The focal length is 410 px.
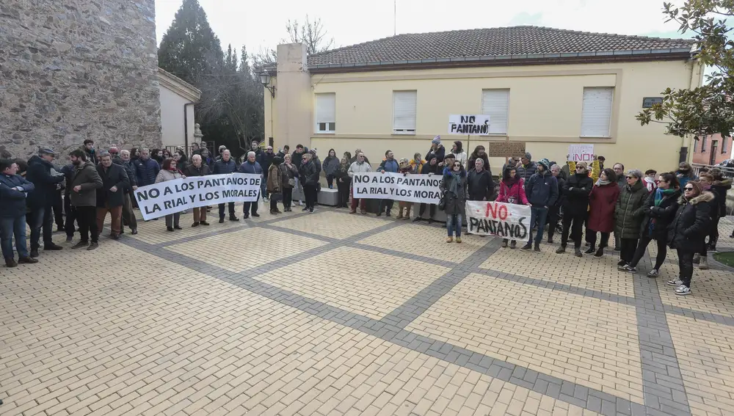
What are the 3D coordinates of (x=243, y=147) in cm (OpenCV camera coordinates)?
(-1213, -598, 4012)

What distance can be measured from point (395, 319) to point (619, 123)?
14.0 m

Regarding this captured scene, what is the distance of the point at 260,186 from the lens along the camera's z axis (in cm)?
1161

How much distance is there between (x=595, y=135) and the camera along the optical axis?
1548 centimetres

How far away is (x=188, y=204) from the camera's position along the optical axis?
32.8 feet

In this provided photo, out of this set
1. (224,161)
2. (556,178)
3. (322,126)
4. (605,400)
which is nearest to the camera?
(605,400)

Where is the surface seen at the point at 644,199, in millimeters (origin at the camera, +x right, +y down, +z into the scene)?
(4970, -158, 7336)

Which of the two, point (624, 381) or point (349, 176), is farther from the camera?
point (349, 176)

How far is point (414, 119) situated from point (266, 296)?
43.6 feet

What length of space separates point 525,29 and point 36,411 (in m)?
23.3

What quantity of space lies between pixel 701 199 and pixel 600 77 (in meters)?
10.8

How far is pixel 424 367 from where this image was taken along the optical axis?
4125mm

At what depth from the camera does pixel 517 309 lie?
5641 mm

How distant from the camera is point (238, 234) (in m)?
9.66

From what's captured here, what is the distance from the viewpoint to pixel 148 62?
15.5m

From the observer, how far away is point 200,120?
38375mm

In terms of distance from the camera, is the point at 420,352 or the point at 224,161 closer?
the point at 420,352

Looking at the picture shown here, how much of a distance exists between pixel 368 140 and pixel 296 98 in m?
3.99

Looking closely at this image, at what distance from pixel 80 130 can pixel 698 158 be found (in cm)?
5156

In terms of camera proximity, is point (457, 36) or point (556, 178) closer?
point (556, 178)

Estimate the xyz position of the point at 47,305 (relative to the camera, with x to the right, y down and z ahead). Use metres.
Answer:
(-4.28, 1.31, 5.47)

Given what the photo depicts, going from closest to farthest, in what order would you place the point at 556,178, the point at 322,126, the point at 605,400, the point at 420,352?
the point at 605,400
the point at 420,352
the point at 556,178
the point at 322,126

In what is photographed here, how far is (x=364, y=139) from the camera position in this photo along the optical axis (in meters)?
18.4
